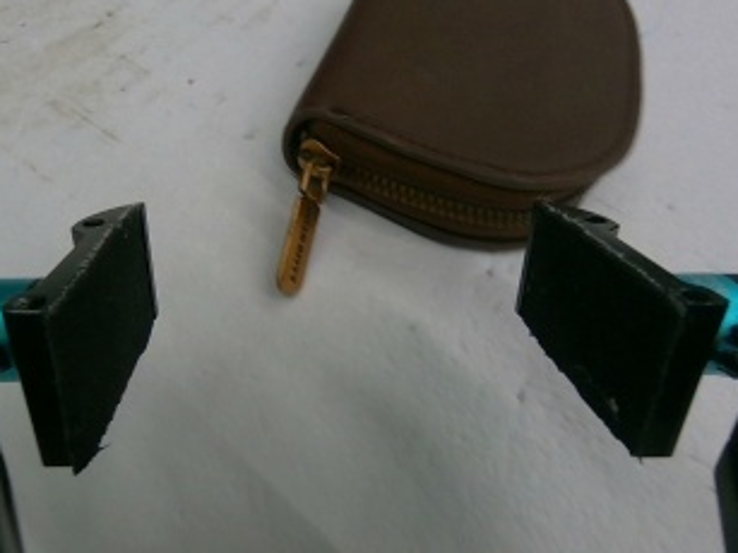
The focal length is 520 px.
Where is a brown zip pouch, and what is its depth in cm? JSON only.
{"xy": [462, 119], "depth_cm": 12.7}
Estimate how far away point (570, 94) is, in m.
0.132
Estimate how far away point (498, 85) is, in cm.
13.3
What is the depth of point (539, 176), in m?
0.119
